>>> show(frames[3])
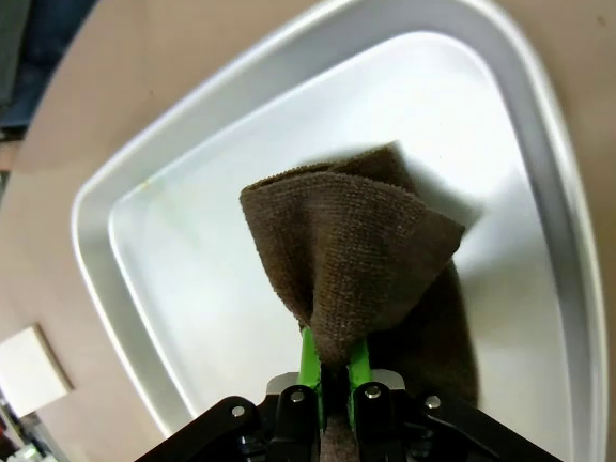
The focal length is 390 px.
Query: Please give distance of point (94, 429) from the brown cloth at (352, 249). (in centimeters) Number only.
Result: 56.2
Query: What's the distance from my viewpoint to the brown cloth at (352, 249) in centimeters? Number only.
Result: 11.9
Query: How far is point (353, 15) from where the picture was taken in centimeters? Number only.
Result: 13.7
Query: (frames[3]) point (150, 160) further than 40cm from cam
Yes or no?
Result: no
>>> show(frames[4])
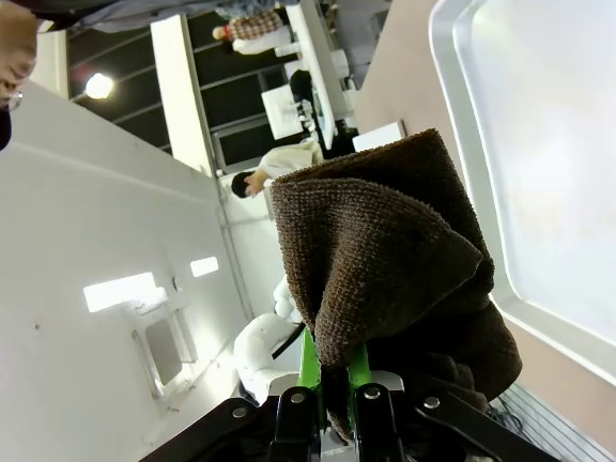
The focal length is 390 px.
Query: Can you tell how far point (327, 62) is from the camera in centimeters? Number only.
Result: 193.5
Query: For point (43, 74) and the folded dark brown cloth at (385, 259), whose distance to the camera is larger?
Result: point (43, 74)
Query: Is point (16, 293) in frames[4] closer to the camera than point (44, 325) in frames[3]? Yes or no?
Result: no
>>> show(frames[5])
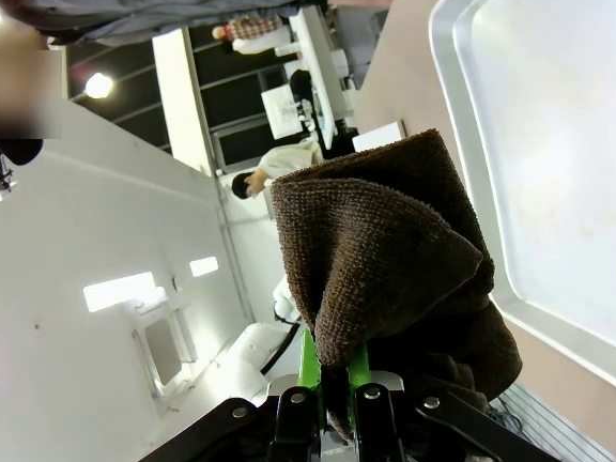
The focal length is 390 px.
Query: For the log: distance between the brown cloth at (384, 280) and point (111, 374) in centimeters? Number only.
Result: 277.2
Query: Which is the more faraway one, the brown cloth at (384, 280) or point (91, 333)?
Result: point (91, 333)
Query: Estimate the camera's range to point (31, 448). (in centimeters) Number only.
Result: 136.5
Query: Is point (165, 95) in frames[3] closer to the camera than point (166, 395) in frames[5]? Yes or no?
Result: yes
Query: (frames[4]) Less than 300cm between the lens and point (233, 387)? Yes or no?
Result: no
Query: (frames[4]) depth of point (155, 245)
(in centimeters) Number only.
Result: 369.5
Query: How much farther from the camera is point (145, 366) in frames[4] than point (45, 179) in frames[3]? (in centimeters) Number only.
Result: 247.9
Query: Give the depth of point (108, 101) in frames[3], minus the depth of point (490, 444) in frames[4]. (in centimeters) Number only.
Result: 16.1
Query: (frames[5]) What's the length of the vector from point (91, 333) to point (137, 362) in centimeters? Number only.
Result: 57.2
